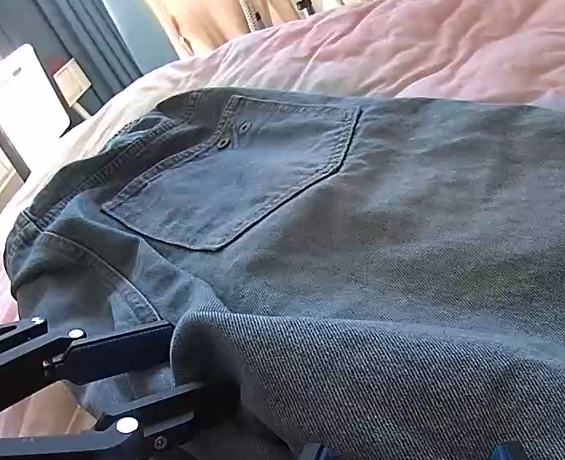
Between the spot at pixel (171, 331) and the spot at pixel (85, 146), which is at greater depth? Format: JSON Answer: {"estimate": "spot at pixel (85, 146)"}
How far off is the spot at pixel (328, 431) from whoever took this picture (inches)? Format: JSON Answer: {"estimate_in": 4.9}
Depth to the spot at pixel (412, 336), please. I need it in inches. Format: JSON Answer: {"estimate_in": 5.0}
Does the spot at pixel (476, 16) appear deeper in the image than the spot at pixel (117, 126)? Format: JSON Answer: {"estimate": false}
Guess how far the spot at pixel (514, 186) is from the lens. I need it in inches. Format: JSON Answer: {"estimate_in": 7.9}
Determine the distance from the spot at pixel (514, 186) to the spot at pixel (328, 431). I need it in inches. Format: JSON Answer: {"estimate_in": 6.0}
